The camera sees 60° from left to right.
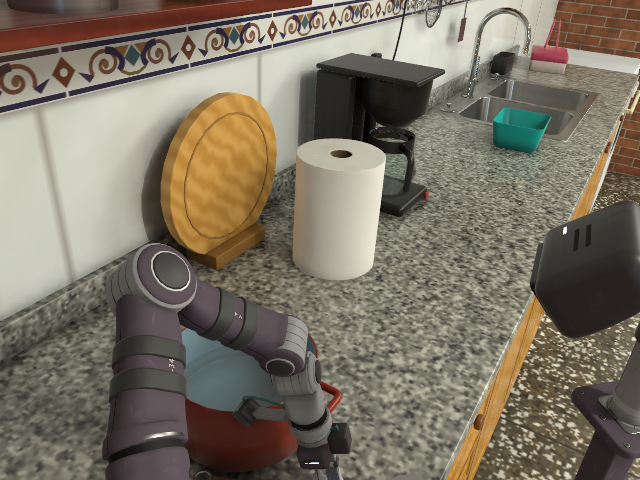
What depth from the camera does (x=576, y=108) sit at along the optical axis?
2.544 metres

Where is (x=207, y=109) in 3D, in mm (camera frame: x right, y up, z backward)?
(-196, 228, -972)

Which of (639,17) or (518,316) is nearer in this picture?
(518,316)

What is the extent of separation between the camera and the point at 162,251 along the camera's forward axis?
0.448 metres

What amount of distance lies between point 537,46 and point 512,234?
2.086 metres

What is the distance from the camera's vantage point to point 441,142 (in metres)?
1.826

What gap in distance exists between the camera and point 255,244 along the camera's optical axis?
118.9 cm

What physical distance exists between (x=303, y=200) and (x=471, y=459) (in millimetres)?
766

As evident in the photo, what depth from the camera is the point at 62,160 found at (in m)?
0.848

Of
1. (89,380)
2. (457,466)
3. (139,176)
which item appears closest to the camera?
(89,380)

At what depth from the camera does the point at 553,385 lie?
211.1cm

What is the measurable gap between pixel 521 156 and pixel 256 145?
98.6cm

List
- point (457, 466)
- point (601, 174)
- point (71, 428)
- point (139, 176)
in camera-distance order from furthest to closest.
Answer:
point (601, 174) → point (457, 466) → point (139, 176) → point (71, 428)

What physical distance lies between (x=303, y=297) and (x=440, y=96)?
57.87 inches

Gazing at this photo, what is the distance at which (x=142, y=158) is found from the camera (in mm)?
987

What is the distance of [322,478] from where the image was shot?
606 mm

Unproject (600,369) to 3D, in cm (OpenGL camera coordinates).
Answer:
(111.0, -51.2, -220.4)

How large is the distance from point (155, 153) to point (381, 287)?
490 millimetres

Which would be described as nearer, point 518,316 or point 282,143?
point 518,316

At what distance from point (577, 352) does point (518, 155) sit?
0.997 metres

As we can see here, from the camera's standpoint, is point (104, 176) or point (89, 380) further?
point (104, 176)

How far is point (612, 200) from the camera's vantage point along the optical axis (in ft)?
11.930

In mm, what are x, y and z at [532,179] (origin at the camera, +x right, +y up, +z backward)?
(607, 173, -1593)
